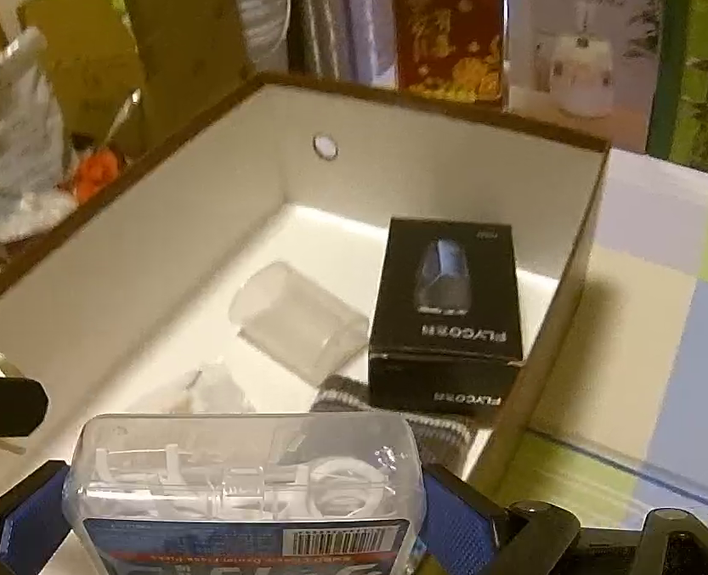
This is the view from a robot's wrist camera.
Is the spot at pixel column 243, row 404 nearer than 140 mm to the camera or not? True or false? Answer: false
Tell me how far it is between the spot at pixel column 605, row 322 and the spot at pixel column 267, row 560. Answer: 32.2 cm
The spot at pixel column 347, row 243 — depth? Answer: 45.4 cm
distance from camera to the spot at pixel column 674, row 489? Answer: 29.6 cm
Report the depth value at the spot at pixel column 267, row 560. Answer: 12.1 cm
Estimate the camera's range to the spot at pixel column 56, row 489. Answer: 11.1 cm
